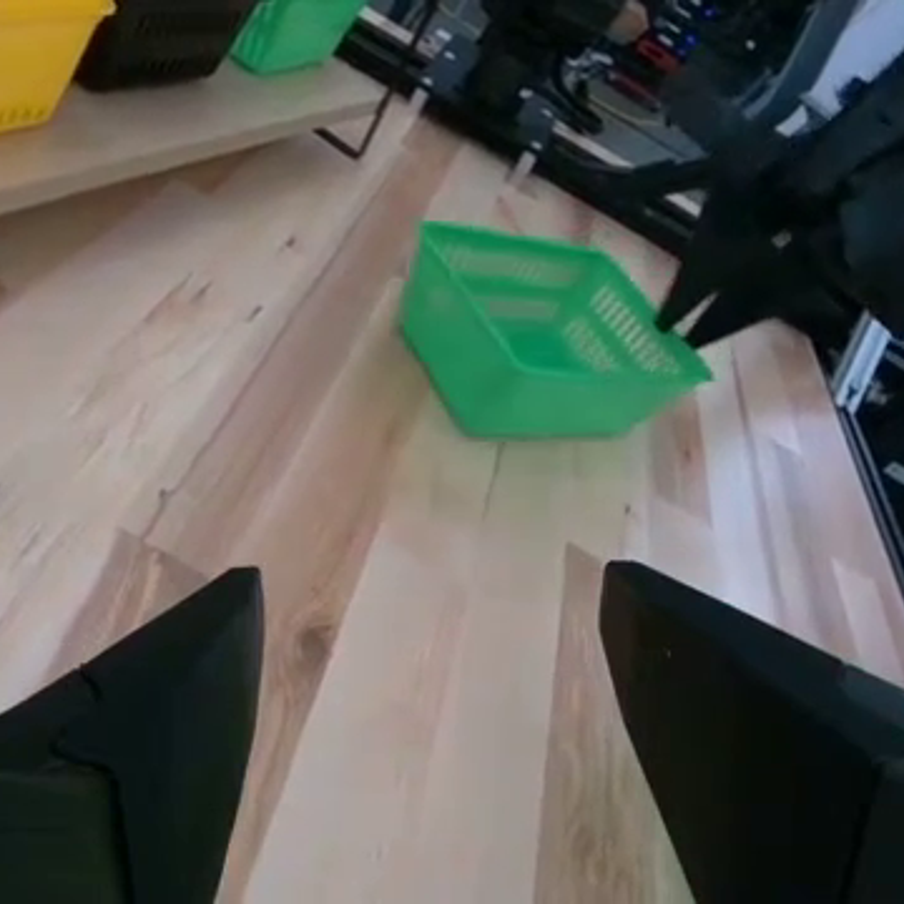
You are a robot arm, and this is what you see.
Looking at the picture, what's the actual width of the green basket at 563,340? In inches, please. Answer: approximately 6.9in
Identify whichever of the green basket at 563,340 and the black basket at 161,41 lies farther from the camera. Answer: the green basket
